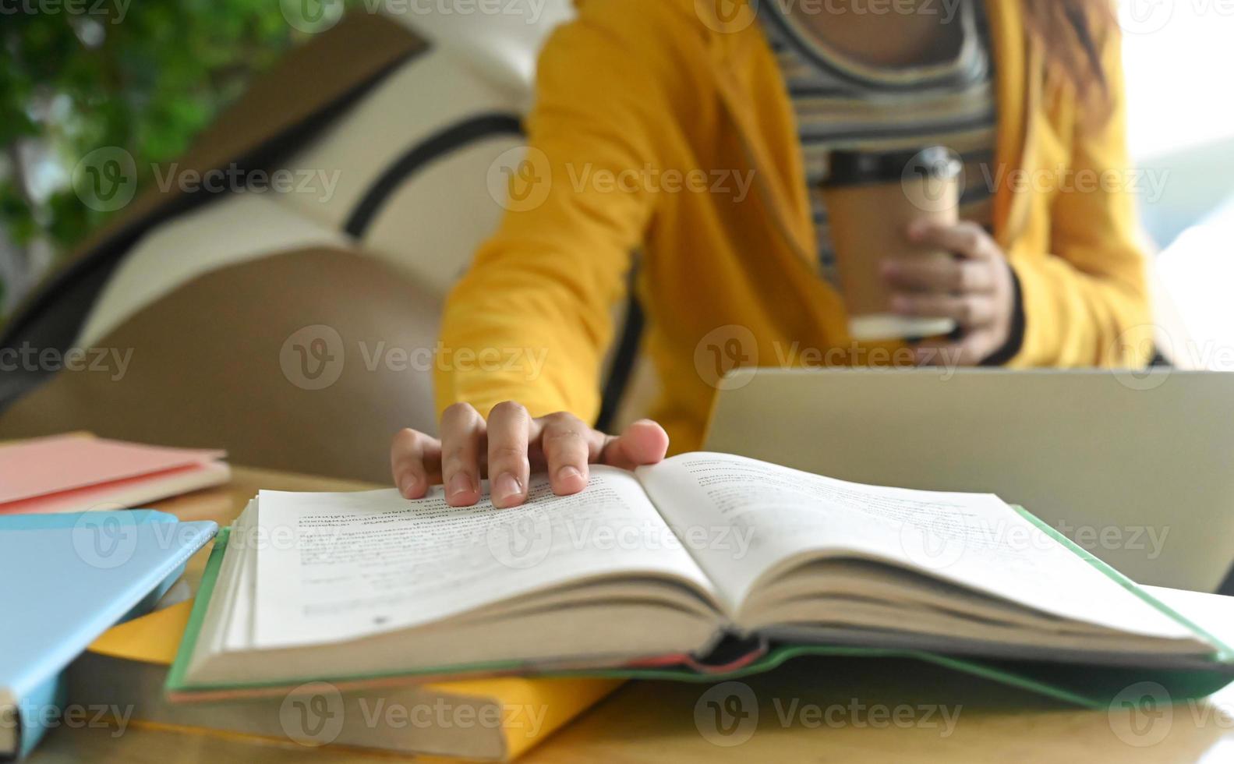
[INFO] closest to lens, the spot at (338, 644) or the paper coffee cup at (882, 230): The spot at (338, 644).
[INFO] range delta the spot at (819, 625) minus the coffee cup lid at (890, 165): -14 inches.
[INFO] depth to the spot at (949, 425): 28 inches.
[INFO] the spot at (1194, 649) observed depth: 20 inches.
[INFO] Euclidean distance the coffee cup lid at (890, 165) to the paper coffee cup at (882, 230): 2 inches.
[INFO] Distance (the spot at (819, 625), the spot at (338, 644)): 7 inches.
